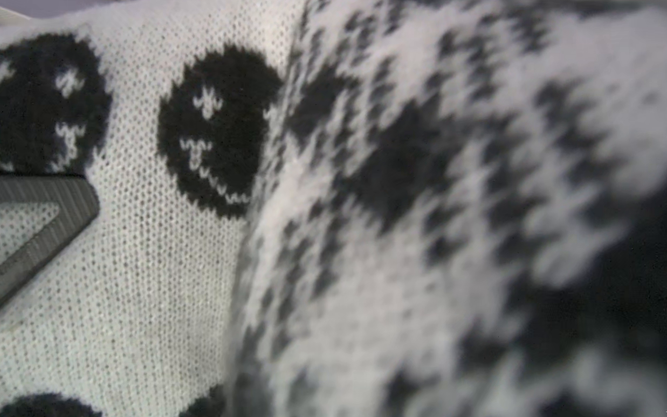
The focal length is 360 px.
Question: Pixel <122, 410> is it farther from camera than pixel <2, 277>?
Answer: Yes

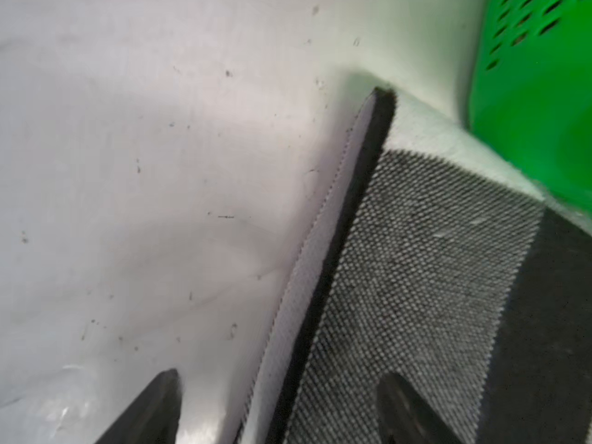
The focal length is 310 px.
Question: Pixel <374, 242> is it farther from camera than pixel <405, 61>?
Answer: No

